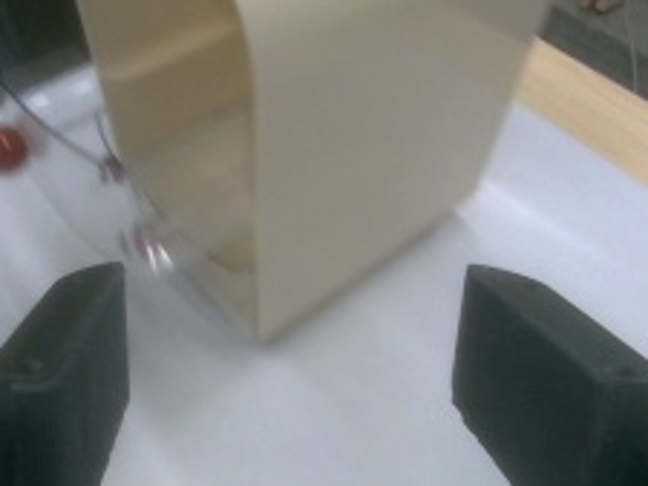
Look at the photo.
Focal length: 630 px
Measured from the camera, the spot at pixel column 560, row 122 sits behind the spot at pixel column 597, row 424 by 39 cm.
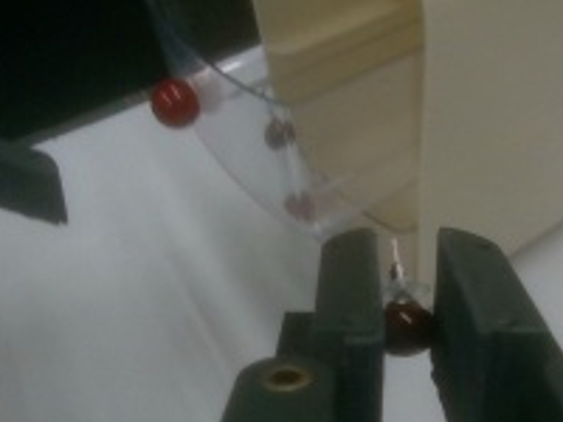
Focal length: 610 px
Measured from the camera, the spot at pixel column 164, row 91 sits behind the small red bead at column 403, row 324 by 13 cm.
